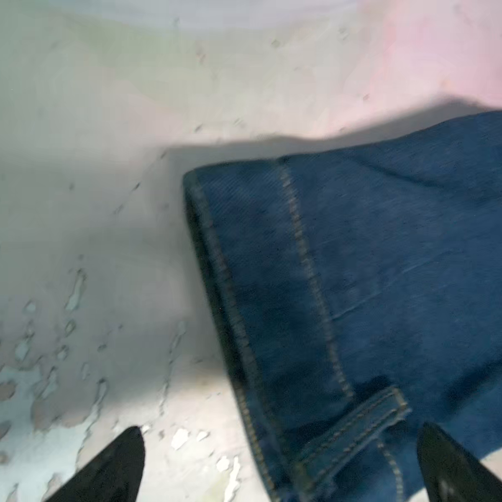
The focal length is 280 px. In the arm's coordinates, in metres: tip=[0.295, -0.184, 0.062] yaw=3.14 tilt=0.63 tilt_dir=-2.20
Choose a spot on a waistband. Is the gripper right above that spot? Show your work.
Waistband: pixel (257, 283)
Spot straight below the gripper: (239, 384)
Offset right in the picture ≈ 0.005 m
Offset up in the picture ≈ 0.046 m
Picture right, in the arm's axes = (cos(yaw), sin(yaw)) = (cos(3.14), sin(3.14)) = (-1.000, 0.002)
Picture up, in the arm's axes = (-sin(yaw), cos(yaw)) = (-0.002, -1.000)
Move = offset right * picture right + offset up * picture up = 0.005 * (-1.000, 0.002) + 0.046 * (-0.002, -1.000) = (-0.005, -0.046) m
Target = tip + move = (0.295, -0.184) + (-0.005, -0.046) = (0.290, -0.230) m
Distance to move = sqrt((-0.005)^2 + (-0.046)^2) = 0.046 m
Lined up (within 0.02 m)? 0.046 >= 0.02, so no
